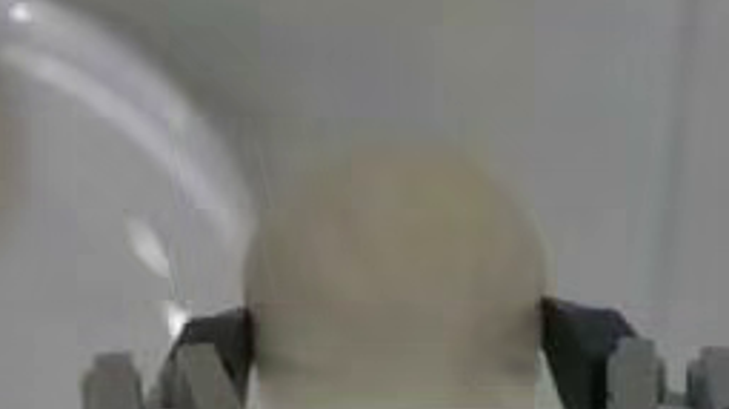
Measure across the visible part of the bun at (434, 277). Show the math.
True size ≈ 7.1 cm
Edges: (247, 277), (544, 277)
Size in pixels = 544 − 247 = 297 px
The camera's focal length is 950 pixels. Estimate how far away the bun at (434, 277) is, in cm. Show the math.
Depth = focal length × true size ÷ size in pixels = 950 × 7.1 ÷ 297 = 22.7 cm
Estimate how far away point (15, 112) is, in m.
0.34
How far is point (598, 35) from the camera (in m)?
0.45
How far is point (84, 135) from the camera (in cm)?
35.3
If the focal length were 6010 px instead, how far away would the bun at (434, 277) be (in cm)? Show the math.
Depth = focal length × true size ÷ size in pixels = 6010 × 7.1 ÷ 297 = 143.7 cm
